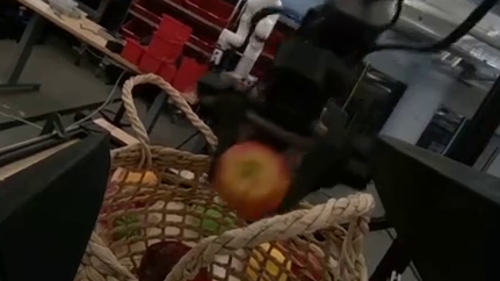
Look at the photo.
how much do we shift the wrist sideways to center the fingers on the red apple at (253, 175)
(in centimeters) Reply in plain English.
2.1 centimetres right to line up with the red apple at (253, 175).

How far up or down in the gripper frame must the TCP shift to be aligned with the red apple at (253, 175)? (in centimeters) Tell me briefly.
About 10.7 centimetres down.

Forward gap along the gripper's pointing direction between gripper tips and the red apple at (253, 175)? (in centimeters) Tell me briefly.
Approx. 15.4 centimetres.

